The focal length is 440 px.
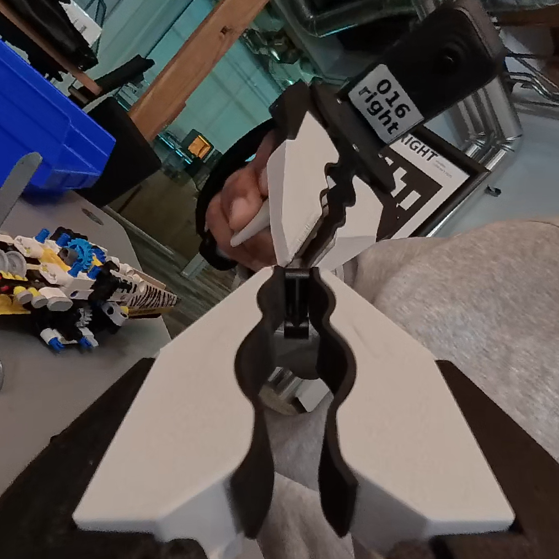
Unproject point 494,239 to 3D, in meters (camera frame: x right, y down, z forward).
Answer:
(0.192, -0.033, 0.384)

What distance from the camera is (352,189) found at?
0.722ft

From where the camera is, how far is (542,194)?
9.696ft

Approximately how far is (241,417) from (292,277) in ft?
0.20

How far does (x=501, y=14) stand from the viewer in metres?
2.93

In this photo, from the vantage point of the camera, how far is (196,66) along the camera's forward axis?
2820 millimetres

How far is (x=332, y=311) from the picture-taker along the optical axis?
11.2 centimetres

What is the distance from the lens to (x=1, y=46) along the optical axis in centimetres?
62.5

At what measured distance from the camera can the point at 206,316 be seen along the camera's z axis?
109mm

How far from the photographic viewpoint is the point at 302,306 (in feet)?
0.44

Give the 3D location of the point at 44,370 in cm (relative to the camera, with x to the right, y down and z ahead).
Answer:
(-13.7, 5.5, 26.7)

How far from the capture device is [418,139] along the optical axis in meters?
0.87

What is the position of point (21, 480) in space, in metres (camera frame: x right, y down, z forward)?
(-0.040, 0.032, 0.070)
